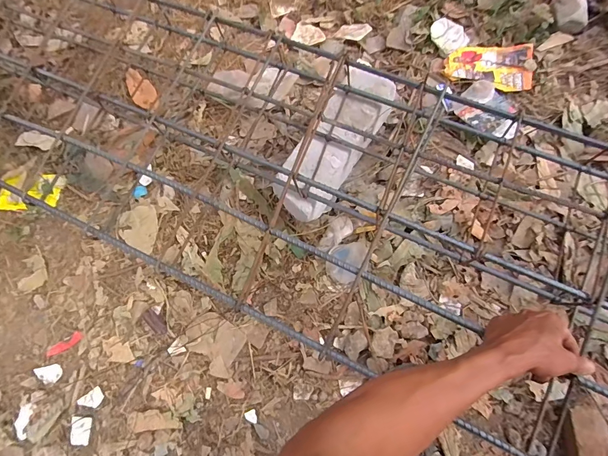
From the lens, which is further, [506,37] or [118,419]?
[506,37]

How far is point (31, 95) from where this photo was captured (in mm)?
887

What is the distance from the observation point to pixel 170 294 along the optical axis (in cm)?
72.6

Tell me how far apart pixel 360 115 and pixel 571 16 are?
494 mm

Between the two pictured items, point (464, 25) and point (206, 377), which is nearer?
point (206, 377)

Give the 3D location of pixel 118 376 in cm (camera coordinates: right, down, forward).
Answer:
(-36.5, 29.3, 70.0)

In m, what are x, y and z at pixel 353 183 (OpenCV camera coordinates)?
(0.106, -0.096, 0.743)

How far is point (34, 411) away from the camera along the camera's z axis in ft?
2.306

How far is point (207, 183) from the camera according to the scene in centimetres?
78.6

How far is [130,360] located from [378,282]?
523mm

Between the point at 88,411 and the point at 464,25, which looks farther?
the point at 464,25

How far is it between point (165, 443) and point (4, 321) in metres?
0.449

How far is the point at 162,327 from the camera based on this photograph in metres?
0.716

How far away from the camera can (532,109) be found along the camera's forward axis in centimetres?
71.7

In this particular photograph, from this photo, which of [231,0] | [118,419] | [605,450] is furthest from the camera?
[231,0]

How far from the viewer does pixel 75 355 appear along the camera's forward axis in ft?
2.387

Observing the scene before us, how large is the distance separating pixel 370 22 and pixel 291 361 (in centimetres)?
78.4

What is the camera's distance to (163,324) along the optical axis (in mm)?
717

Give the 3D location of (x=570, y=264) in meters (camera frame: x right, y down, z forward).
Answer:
(0.482, 0.067, 0.618)

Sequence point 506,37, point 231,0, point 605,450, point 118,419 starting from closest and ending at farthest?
point 605,450, point 118,419, point 506,37, point 231,0

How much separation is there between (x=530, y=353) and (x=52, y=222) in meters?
0.950

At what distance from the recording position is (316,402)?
2.133 ft

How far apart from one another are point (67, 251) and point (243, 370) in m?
0.481
